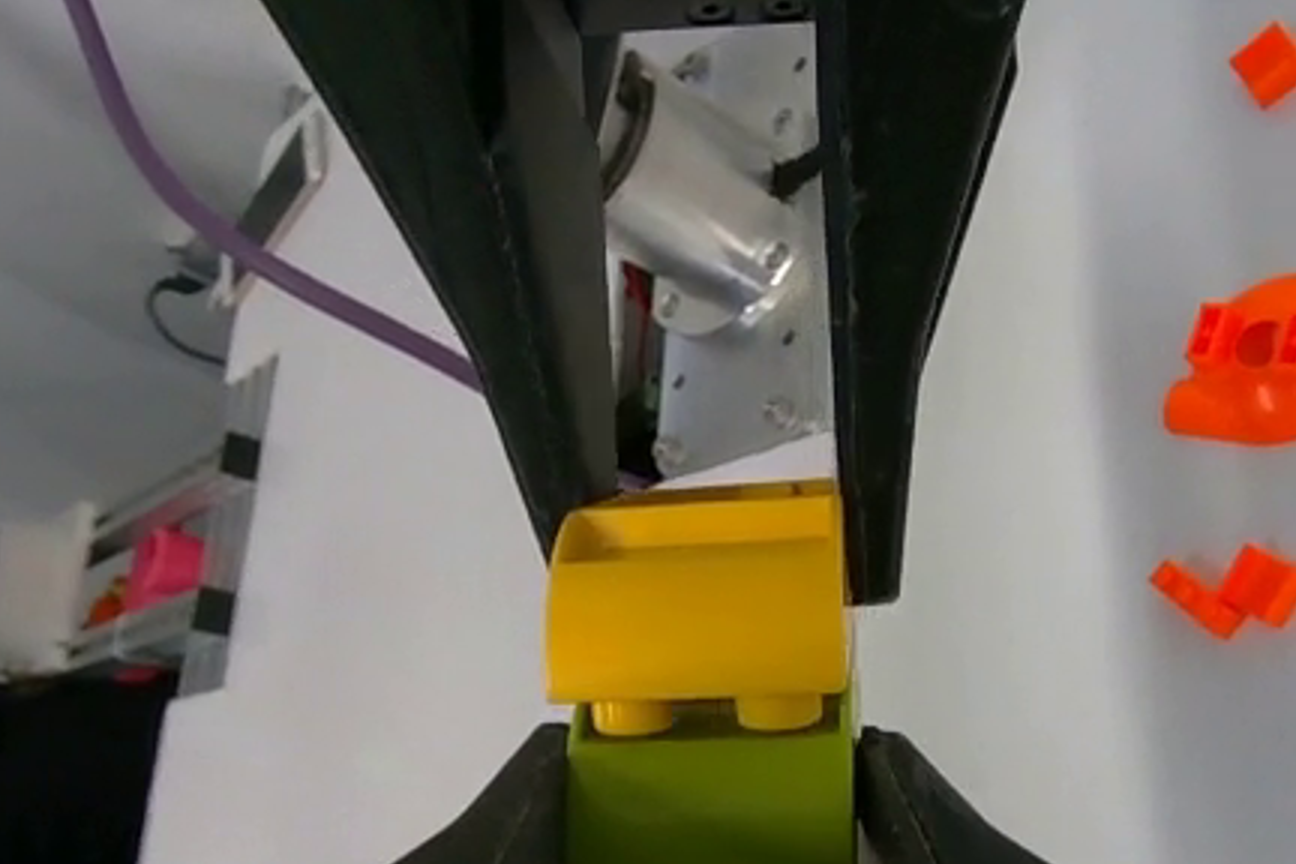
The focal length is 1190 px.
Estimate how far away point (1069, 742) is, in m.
0.327
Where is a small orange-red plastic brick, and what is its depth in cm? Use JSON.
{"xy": [1270, 64], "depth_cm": 32.2}
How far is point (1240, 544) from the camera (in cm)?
30.5
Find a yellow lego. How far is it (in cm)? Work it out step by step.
Position in the image: (697, 595)
Edges: (547, 616), (841, 604)
Span in the image = sqrt((841 - 547)^2 + (616 - 604)^2) = 294 px
Physical span: about 3.1 cm
Depth = focal length * physical span / span in the image = 1190 * 3.1 / 294 = 12.5 cm
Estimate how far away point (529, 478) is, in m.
0.138
